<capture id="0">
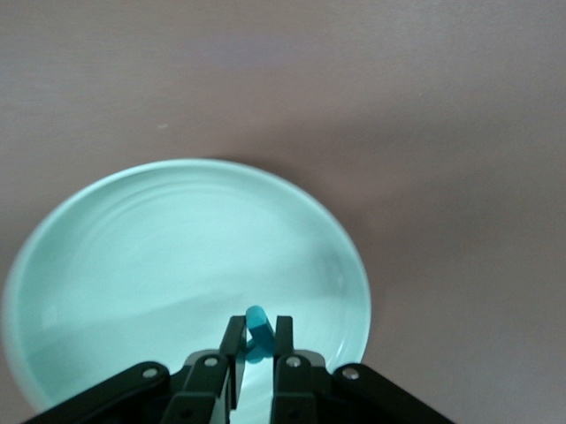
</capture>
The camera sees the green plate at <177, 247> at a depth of 202 mm.
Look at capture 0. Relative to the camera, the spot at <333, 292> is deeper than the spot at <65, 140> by 34 mm.
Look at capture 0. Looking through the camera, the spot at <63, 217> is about 170 mm away.
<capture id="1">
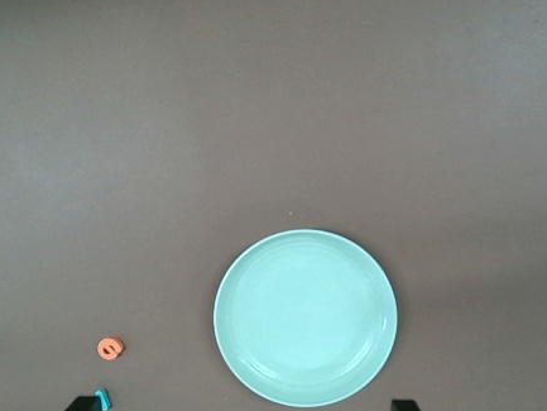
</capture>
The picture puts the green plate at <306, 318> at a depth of 543 mm.
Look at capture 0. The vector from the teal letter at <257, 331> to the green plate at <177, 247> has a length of 80 mm.
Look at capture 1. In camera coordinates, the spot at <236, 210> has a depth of 541 mm.
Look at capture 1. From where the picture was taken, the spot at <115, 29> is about 533 mm away.
